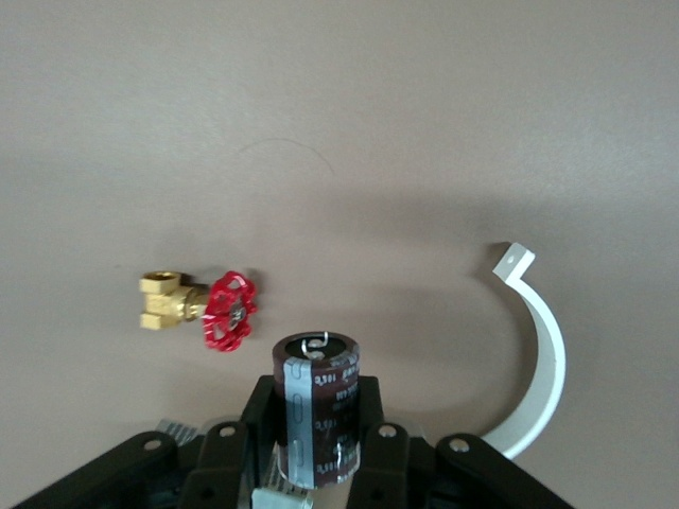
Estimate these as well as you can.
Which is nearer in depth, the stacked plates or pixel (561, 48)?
not in this picture
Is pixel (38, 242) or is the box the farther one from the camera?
no box visible
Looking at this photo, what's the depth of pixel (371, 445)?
112 millimeters
